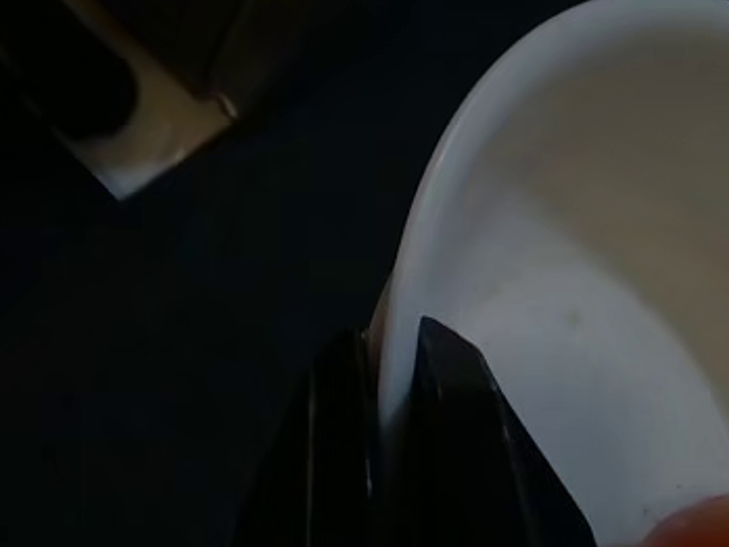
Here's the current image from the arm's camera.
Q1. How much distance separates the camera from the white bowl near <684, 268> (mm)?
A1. Around 163 mm.

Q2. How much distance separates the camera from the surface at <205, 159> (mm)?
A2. Around 816 mm.

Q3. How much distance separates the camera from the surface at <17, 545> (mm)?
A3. Around 628 mm.

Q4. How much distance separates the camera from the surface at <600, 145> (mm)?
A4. Around 142 mm.

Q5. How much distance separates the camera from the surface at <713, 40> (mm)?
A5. Around 134 mm.

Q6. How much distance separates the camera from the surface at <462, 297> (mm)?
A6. Around 134 mm.

